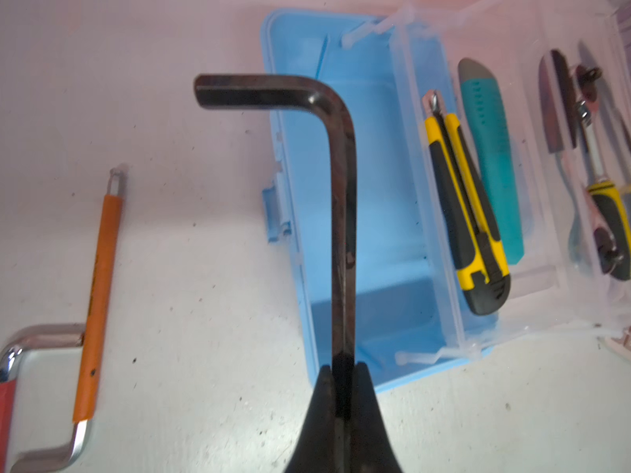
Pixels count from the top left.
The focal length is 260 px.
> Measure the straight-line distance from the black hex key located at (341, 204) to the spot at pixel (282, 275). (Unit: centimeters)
Around 17.4 centimeters.
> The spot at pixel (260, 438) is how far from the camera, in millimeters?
Around 232 millimeters.
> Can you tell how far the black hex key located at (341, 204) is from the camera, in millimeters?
Around 84 millimeters.
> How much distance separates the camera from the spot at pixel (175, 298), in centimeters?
Around 23.3 centimeters.
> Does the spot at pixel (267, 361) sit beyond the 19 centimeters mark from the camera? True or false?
True.
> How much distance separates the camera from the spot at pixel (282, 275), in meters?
Around 0.249 meters.
